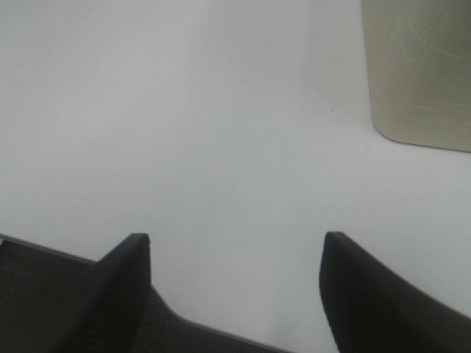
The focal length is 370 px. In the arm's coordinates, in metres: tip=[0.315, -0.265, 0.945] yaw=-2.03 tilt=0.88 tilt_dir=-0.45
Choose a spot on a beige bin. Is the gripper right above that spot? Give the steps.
Beige bin: pixel (417, 40)
Spot straight below the gripper: (231, 328)
Error right in the image ≈ 0.165 m
Error up in the image ≈ 0.226 m
Image right, in the arm's axes = (cos(yaw), sin(yaw)) = (cos(-2.03), sin(-2.03)) = (-0.443, -0.896)
Image up, in the arm's axes = (-sin(yaw), cos(yaw)) = (0.896, -0.443)
Move = error right · image right + error up · image up = 0.165 · (-0.443, -0.896) + 0.226 · (0.896, -0.443) = (0.129, -0.248) m
Goal = tip + move = (0.315, -0.265) + (0.129, -0.248) = (0.444, -0.513) m
Distance to move = √(0.129² + (-0.248)²) = 0.280 m
Lined up (within 0.02 m)? 0.280 ≥ 0.02, so no
